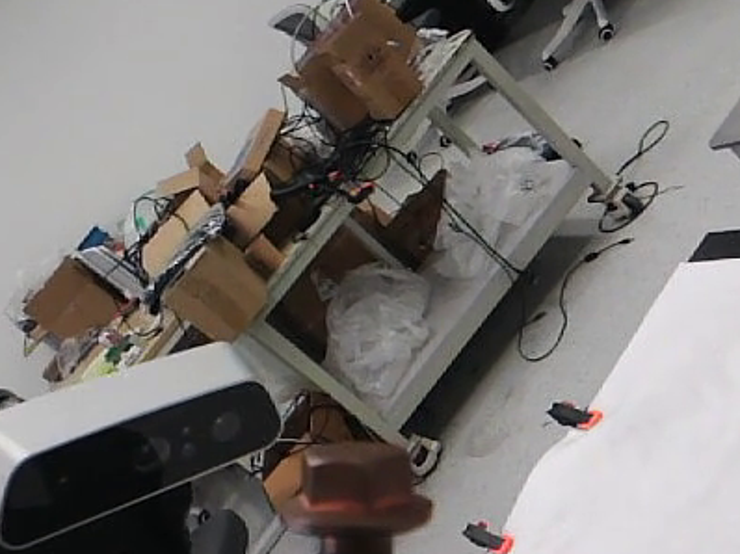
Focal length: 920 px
Horizontally in the image, the rusty bolt at (x=359, y=486) is, relative to the box at (x=73, y=303), to the right.
Sliding the box at (x=73, y=303) over to the rusty bolt at (x=359, y=486) would move it in the image in this vertical direction: down.
Distance to the camera of the rusty bolt at (x=359, y=486), compared with the box at (x=73, y=303): closer.
